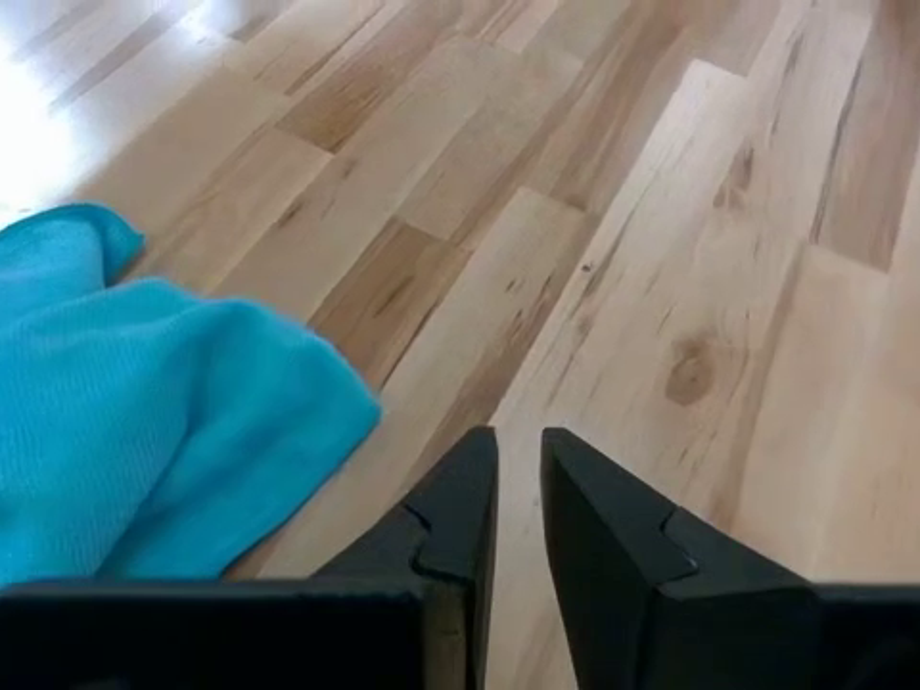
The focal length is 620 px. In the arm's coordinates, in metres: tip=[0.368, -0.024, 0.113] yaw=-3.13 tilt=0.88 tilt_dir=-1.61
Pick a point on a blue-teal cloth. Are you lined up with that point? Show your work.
Blue-teal cloth: pixel (104, 430)
Spot straight below the gripper: (479, 586)
Error right in the picture ≈ -0.115 m
Error up in the picture ≈ 0.033 m
Picture right, in the arm's axes = (cos(yaw), sin(yaw)) = (cos(-3.13), sin(-3.13)) = (-1.000, -0.012)
Picture up, in the arm's axes = (-sin(yaw), cos(yaw)) = (0.012, -1.000)
Move = error right · picture right + error up · picture up = -0.115 · (-1.000, -0.012) + 0.033 · (0.012, -1.000) = (0.115, -0.032) m
New position = tip + move = (0.368, -0.024) + (0.115, -0.032) = (0.483, -0.056) m
Length of the move = √(0.115² + (-0.032)²) = 0.119 m
Lined up (within 0.02 m)? 0.119 ≥ 0.02, so no
